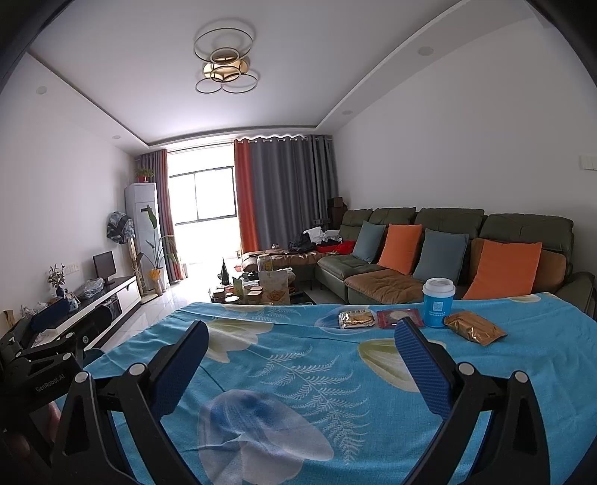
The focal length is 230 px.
How far away from the viewer does pixel x=393, y=116 sit (metres)? Reply in plain English.

Roughly 2.10 m.

What is the distance between pixel x=181, y=182 and pixel x=393, y=116, measured point to point (metres)? Reply in plain English.

About 3.43 m.

Is pixel x=162, y=203 more than 2 m from where the picture was taken?

Yes

